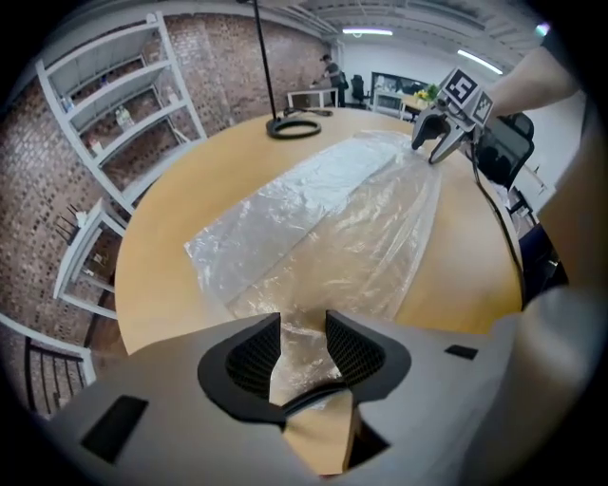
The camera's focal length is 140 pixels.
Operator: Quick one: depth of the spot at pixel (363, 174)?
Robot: About 212 millimetres.
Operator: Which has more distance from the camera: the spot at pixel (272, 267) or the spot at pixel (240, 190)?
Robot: The spot at pixel (240, 190).
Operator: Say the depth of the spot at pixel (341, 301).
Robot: About 117 millimetres.
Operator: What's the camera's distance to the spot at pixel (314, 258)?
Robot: About 140 millimetres.
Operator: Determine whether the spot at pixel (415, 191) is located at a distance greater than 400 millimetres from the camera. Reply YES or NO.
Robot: NO.
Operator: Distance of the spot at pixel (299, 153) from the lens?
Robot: About 268 millimetres.
